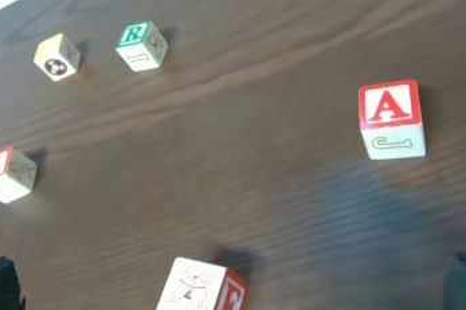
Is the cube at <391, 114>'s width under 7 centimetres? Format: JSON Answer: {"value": true}
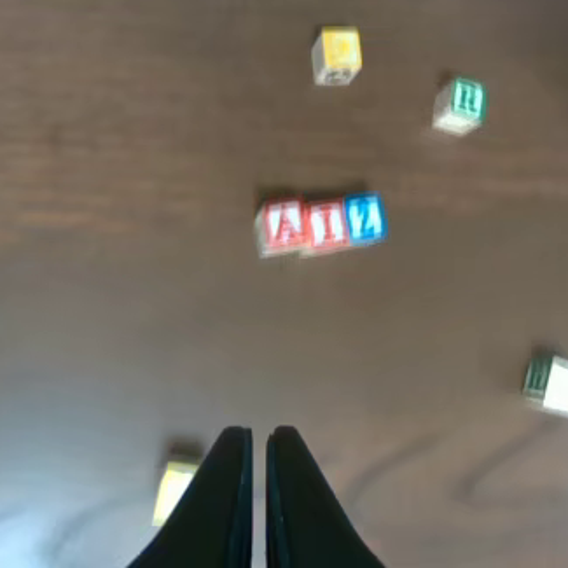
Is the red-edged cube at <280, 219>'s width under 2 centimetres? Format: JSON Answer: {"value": false}
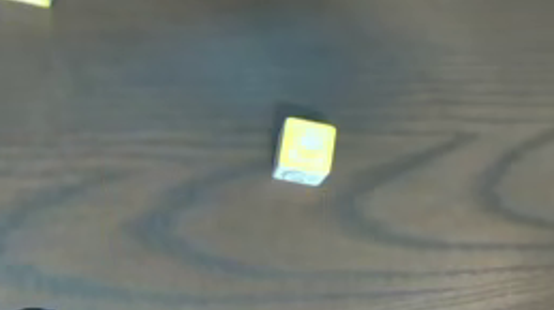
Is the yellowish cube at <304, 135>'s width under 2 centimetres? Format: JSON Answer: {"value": false}
